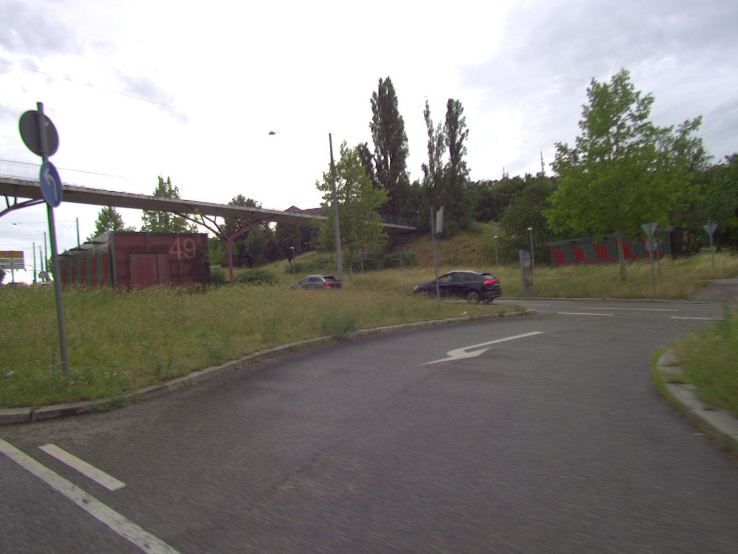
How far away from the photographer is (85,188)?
37675mm

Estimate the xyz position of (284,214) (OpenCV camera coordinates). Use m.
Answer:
(-8.56, -6.18, 48.91)

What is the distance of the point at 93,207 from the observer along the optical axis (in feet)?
125

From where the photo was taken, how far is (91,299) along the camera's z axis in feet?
51.9

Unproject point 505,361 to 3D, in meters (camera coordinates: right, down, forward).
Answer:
(2.23, 1.35, 8.21)

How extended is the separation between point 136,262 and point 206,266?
324 cm

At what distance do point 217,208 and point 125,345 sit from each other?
35.7 m

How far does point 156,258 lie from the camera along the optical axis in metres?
20.4

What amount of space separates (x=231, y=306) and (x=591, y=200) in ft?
73.0

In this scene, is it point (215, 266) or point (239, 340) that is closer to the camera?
point (239, 340)

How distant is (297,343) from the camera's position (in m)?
9.84

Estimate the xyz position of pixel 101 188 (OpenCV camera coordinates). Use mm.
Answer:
(-19994, -6488, 35053)

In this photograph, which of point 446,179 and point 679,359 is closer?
point 679,359

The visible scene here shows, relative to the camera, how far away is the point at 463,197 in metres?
64.9

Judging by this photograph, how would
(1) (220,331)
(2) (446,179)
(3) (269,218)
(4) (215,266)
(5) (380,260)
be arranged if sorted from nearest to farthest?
(1) (220,331)
(4) (215,266)
(3) (269,218)
(5) (380,260)
(2) (446,179)

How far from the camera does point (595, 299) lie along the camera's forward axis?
2508 cm

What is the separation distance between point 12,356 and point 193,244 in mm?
14515

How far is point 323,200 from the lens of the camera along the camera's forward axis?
4136cm

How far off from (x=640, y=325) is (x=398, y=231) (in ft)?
175

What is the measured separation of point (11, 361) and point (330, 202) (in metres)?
33.3

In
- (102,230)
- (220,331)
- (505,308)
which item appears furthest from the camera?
(102,230)

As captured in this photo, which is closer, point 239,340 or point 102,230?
point 239,340

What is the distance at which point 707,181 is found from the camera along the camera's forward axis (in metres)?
46.0
